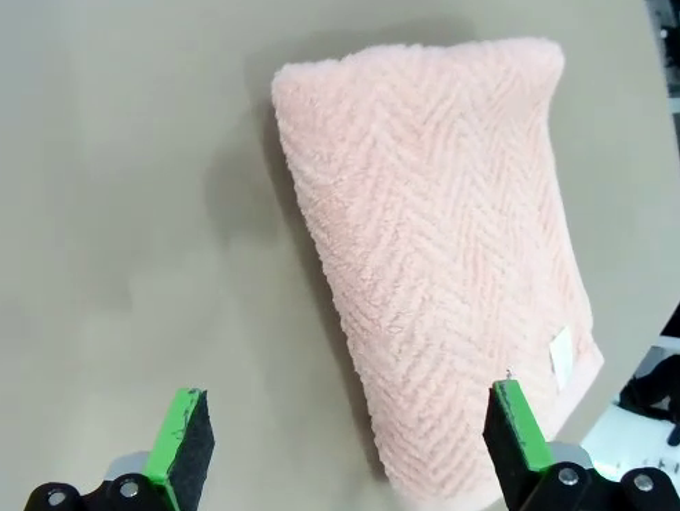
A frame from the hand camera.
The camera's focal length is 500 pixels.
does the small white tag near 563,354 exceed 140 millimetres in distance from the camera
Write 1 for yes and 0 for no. 1
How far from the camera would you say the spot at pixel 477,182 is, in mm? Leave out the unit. 249
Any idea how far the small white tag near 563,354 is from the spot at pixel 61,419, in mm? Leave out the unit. 291
